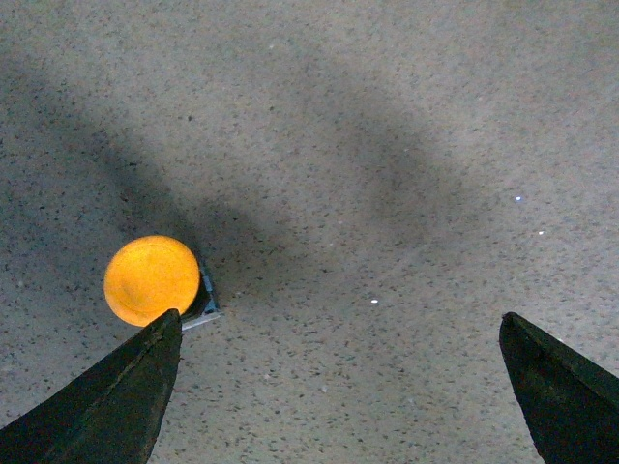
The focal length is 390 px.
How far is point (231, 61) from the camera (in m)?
0.292
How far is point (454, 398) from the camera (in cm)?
22.7
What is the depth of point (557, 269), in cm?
26.0
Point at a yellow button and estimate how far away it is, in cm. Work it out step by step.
Pixel: (153, 273)
Opposite edges: (104, 294), (197, 264)
Span in pixels = √((197 - 104)² + (294 - 264)²) = 98 px
Physical span ≈ 3.9 cm
Depth = focal length · physical span / span in pixels = 390 · 3.9 / 98 = 15.5 cm
